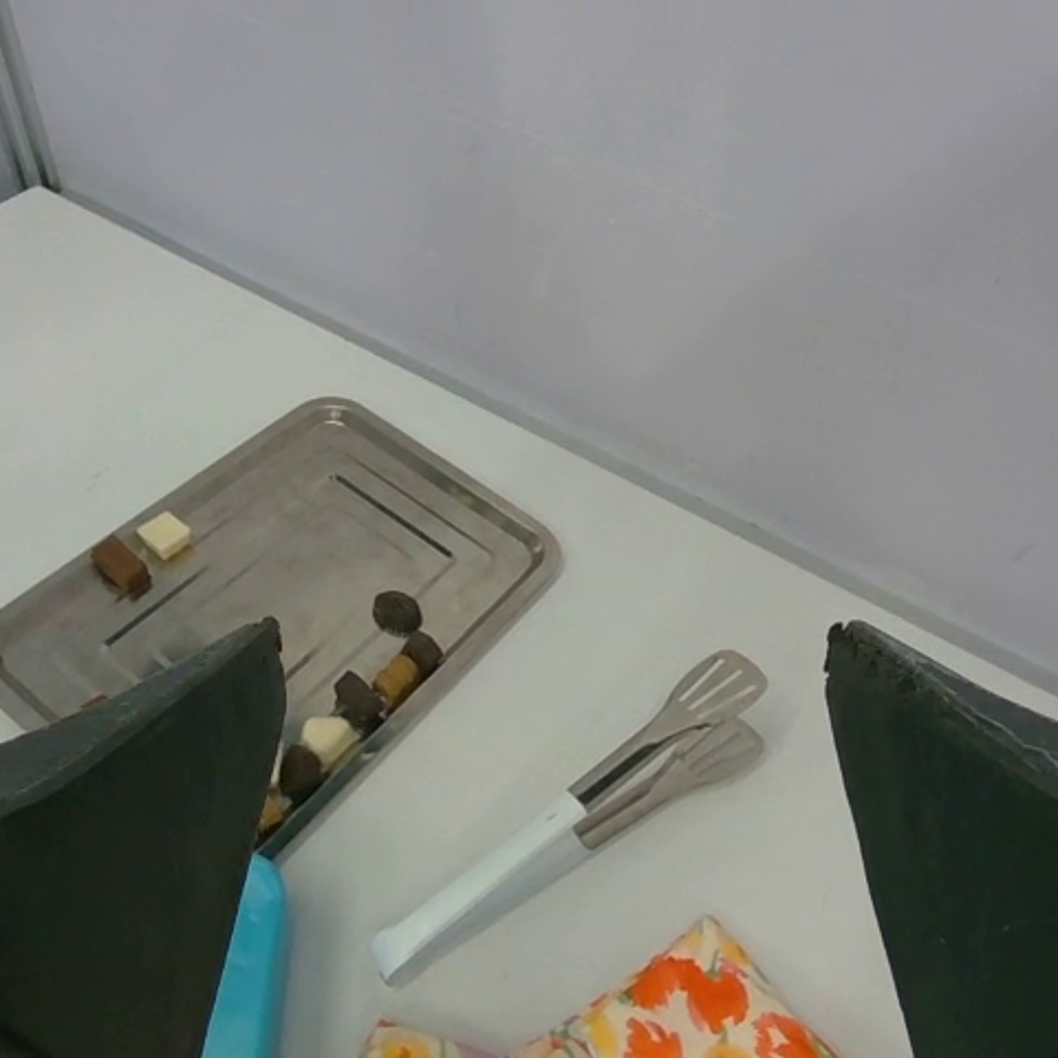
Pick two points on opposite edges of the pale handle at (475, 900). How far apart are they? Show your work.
True size ≈ 14.2 cm
Opposite edges: (379, 972), (584, 819)
Size in the image = sqrt((584 - 379)^2 + (972 - 819)^2) = 256 px
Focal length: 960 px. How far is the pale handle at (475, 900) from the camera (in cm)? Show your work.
Distance from the camera = focal length * true size / size in the image = 960 * 14.2 / 256 = 53.2 cm
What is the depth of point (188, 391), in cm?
79.3
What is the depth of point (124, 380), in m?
0.792
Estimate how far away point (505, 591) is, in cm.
70.7
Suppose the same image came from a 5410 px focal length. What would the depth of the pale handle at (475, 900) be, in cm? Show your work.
Distance from the camera = focal length * true size / size in the image = 5410 * 14.2 / 256 = 300.1 cm
